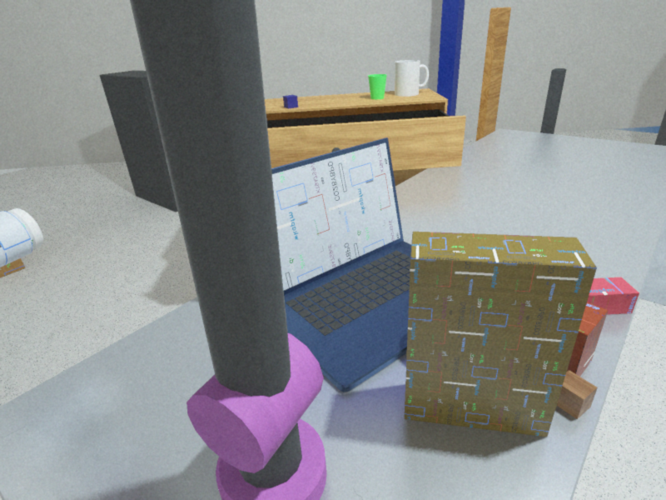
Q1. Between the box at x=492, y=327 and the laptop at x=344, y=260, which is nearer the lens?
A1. The box.

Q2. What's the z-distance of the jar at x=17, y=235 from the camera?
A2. About 60.9 cm.

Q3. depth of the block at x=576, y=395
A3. About 47.8 cm.

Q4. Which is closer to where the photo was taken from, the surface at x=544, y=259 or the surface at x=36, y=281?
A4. The surface at x=544, y=259.

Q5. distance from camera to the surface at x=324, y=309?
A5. About 67.9 cm.

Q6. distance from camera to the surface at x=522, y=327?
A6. About 40.5 cm.

